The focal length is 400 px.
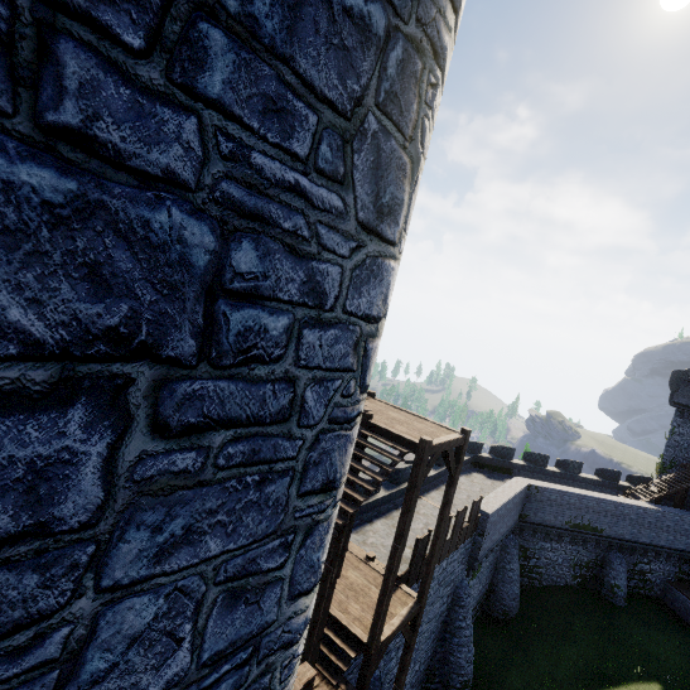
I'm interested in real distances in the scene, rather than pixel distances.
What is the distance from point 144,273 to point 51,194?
45cm

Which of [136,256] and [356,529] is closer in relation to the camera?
[136,256]

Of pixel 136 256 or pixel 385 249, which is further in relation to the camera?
pixel 385 249

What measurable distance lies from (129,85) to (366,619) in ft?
47.4

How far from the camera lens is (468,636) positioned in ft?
69.3

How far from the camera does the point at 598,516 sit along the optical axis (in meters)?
28.6

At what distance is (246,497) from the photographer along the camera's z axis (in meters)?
2.68

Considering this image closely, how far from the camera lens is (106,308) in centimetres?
173

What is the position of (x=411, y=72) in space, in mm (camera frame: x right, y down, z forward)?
(494, -2022, 2889)

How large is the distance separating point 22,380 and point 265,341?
3.88ft

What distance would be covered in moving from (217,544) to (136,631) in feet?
1.82

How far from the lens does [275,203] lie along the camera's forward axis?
2260mm

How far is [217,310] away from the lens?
2153mm

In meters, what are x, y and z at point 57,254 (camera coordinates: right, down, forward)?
(-1.11, -0.35, 1.55)

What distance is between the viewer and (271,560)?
3.06 m

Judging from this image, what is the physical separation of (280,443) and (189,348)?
1.04 meters

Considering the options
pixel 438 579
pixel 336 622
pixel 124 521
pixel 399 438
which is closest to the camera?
pixel 124 521

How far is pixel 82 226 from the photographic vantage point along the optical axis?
158 centimetres

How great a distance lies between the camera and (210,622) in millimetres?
2717

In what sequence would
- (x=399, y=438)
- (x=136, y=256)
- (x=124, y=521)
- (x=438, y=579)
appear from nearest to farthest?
(x=136, y=256)
(x=124, y=521)
(x=399, y=438)
(x=438, y=579)

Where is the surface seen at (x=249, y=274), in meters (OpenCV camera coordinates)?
(-0.54, -0.40, 2.25)

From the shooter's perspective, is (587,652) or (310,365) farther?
(587,652)

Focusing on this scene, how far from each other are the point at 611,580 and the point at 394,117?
120 feet
